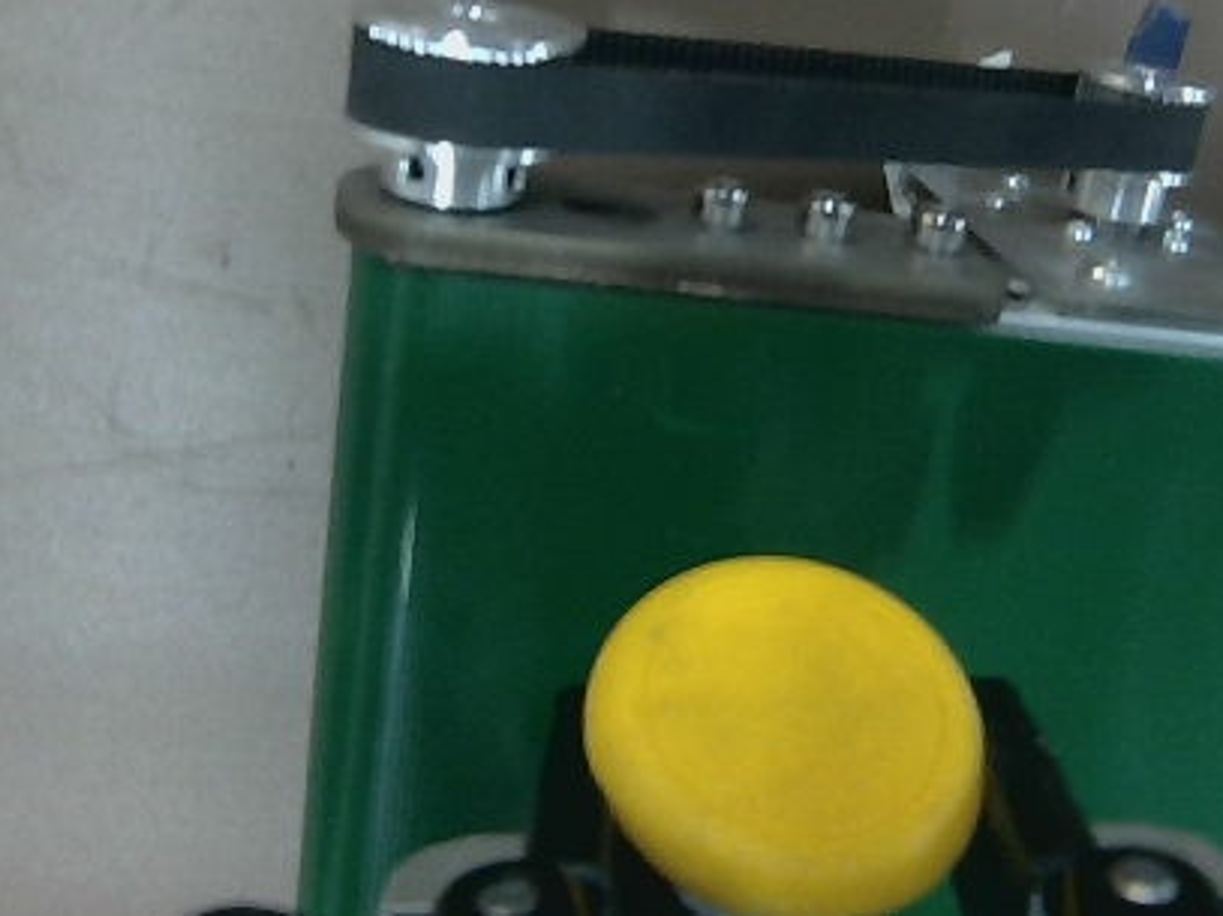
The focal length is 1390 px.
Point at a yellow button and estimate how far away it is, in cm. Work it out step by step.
Location: (779, 719)
Opposite edges: (587, 743), (984, 743)
Size in pixels = 984 - 587 = 397 px
Real size ≈ 3.9 cm
Depth = focal length × real size / size in pixels = 1390 × 3.9 / 397 = 13.7 cm
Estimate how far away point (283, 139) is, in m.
0.226
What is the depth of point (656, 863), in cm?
13.1
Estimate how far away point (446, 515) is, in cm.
17.3
